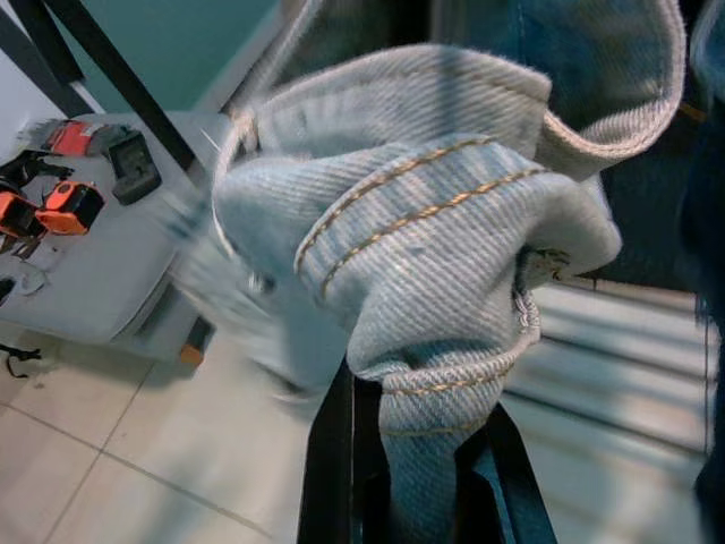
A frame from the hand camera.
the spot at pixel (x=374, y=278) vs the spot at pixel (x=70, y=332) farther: spot at pixel (x=70, y=332)
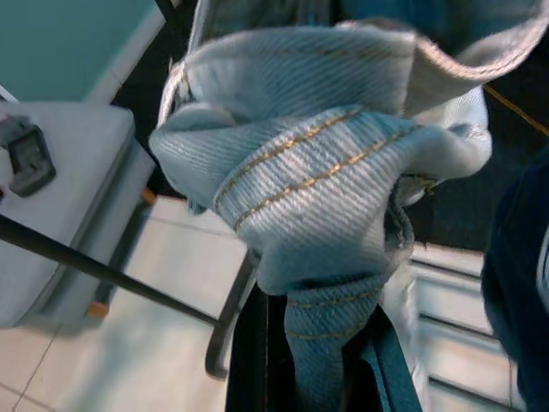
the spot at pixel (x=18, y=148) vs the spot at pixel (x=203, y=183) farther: spot at pixel (x=18, y=148)
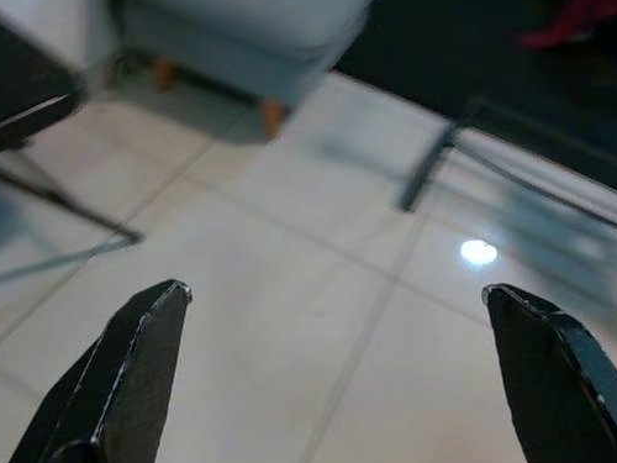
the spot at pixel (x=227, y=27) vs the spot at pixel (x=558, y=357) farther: spot at pixel (x=227, y=27)
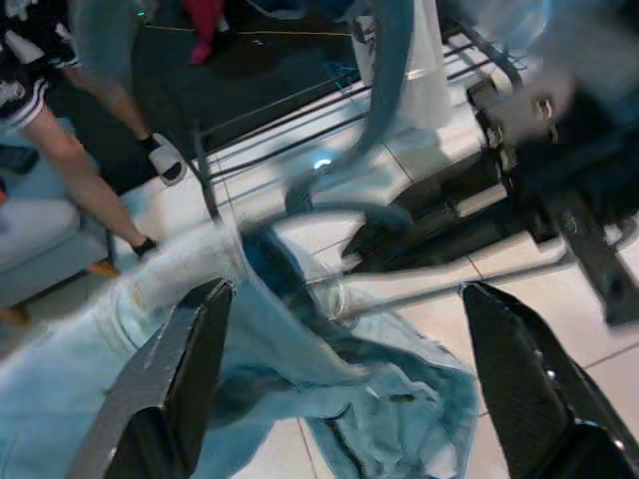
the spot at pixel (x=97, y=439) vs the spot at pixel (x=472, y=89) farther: spot at pixel (x=472, y=89)
